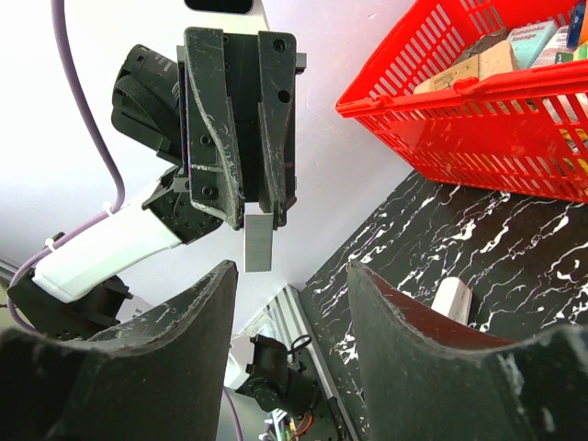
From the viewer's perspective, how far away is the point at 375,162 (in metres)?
0.79

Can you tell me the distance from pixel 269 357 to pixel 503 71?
1.692 feet

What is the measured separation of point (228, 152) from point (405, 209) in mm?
594

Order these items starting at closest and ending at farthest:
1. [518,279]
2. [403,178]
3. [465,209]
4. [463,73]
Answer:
[518,279] < [463,73] < [465,209] < [403,178]

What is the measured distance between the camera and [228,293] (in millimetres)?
126

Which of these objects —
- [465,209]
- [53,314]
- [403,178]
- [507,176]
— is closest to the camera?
[53,314]

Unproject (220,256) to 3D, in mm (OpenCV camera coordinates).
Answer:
(-172, 72, 799)

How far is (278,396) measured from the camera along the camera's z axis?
1.717ft

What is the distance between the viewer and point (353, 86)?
2.046ft

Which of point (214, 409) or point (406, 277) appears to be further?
point (406, 277)

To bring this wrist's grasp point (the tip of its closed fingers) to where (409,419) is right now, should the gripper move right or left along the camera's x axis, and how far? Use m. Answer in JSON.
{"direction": "right", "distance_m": 0.025}

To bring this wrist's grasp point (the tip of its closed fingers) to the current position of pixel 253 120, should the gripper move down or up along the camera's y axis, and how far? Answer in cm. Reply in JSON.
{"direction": "up", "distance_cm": 8.2}

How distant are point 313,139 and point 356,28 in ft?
0.72

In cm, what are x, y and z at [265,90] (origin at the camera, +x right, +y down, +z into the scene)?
(-1.7, -7.3, 19.5)

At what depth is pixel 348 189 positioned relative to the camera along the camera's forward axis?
802 mm

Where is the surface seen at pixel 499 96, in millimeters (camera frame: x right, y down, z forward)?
(195, -123, 345)

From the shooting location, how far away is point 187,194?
1.057 feet

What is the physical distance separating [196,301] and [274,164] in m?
0.09

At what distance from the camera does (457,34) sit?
2.192 feet

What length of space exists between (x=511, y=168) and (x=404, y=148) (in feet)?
0.62

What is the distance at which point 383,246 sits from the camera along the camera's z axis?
697 millimetres

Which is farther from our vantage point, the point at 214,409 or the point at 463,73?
the point at 463,73

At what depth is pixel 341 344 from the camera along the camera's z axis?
0.62 metres

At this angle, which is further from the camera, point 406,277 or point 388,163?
point 388,163

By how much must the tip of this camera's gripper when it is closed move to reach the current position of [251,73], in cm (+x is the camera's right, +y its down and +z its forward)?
(-2.6, -10.9, 6.4)

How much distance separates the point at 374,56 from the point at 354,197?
0.972ft

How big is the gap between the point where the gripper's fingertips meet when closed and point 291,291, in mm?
706
